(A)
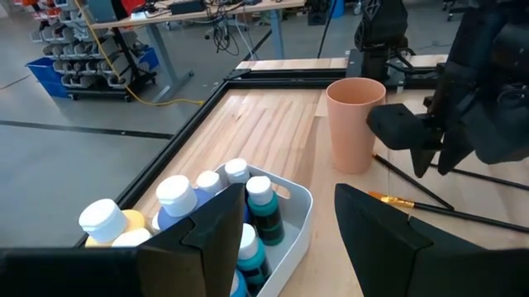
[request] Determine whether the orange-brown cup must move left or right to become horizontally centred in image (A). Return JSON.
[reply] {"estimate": "left"}
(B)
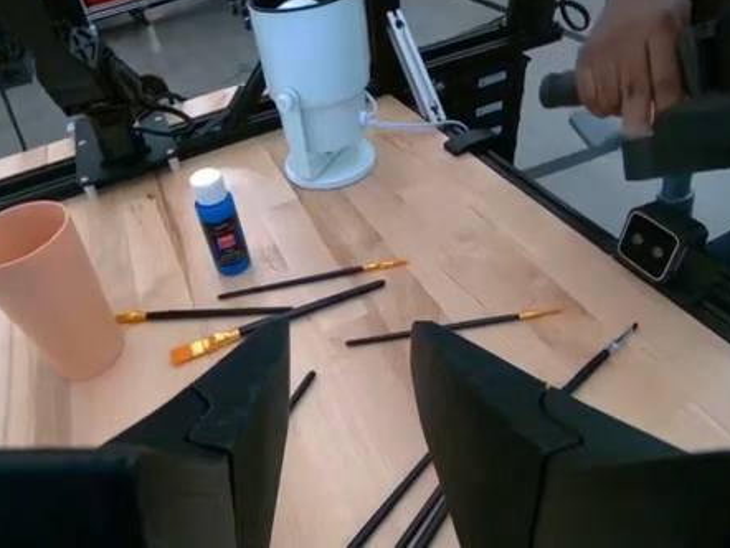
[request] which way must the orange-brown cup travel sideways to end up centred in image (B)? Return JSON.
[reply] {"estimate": "right"}
